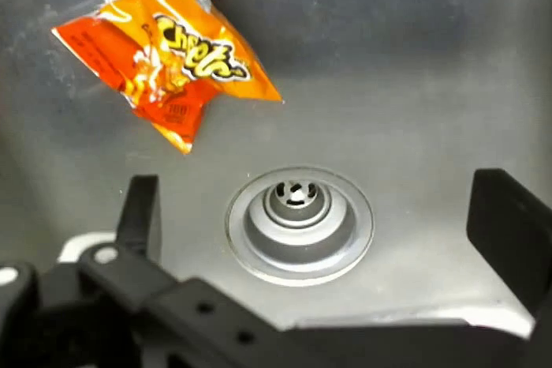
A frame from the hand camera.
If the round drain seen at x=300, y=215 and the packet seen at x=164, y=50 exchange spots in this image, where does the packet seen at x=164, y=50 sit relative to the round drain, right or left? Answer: right
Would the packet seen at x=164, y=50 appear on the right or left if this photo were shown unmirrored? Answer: left
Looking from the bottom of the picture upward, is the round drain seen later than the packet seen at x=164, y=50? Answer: no
